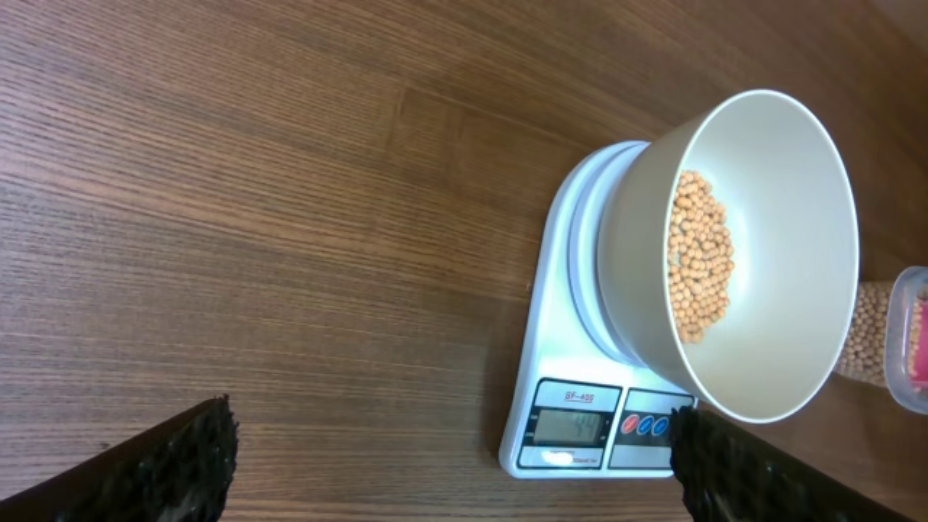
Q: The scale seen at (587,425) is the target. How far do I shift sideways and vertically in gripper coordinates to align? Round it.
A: 0.08 m to the right / 0.14 m down.
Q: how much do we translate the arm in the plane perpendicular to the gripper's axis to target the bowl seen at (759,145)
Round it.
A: 0.17 m to the right / 0.01 m up.
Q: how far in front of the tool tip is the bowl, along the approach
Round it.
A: 0.21 m.
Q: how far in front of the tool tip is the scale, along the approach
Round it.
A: 0.14 m.
